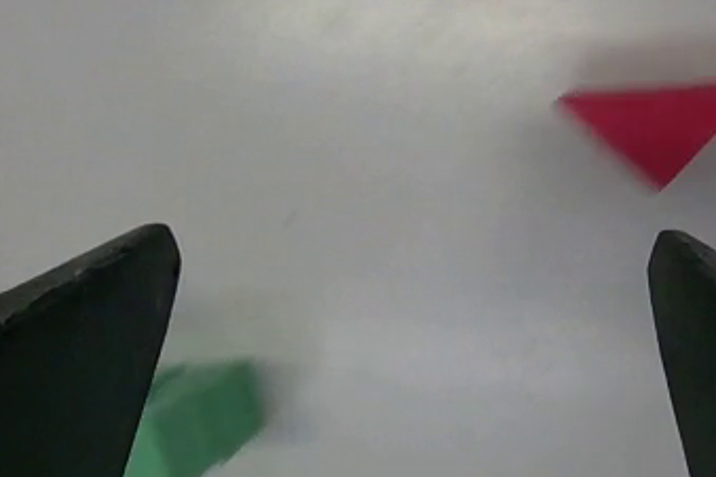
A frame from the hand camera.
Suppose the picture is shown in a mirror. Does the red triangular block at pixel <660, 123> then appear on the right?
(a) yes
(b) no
(b) no

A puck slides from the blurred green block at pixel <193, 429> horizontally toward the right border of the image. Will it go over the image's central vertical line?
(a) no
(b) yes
(b) yes

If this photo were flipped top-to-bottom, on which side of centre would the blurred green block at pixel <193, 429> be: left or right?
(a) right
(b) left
(b) left

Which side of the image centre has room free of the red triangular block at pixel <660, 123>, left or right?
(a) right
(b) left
(b) left

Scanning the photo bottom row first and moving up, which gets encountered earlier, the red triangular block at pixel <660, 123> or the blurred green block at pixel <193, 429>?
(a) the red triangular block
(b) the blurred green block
(b) the blurred green block

